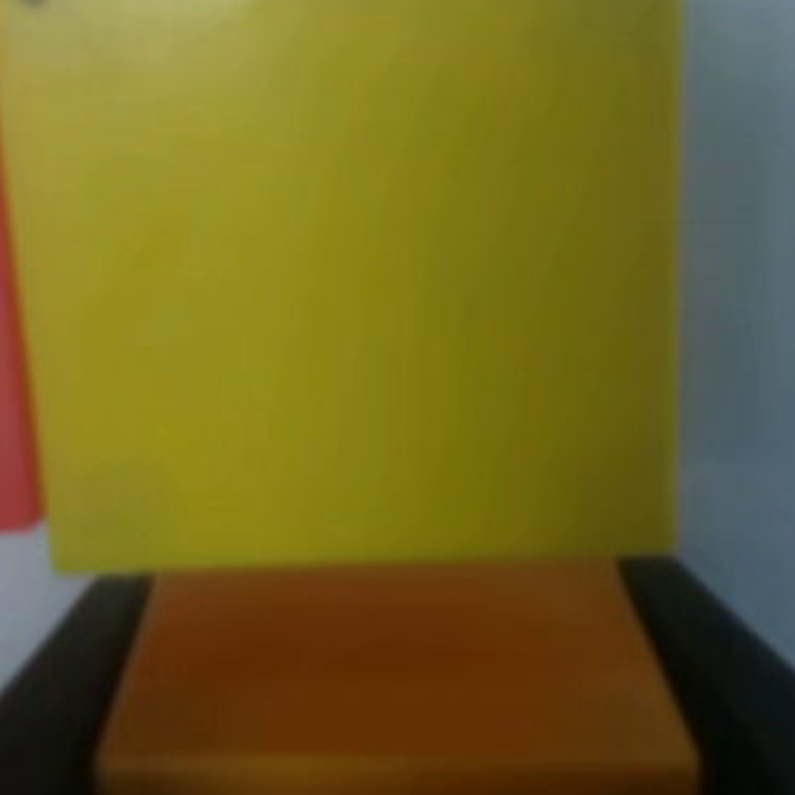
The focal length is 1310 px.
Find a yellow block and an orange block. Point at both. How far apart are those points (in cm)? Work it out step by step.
Yellow block: pixel (340, 168), depth ≈ 7.1 cm
Orange block: pixel (484, 690), depth ≈ 9.1 cm
Gap across the image ≈ 3.6 cm
Depth gap = 9.1 − 7.1 = 2.0 cm
Distance = √(gap across the image² + depth gap²) = √(3.6² + 2.0²) = 4.1 cm
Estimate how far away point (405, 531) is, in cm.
7.7
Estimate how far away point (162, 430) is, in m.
0.076
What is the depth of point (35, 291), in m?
0.074
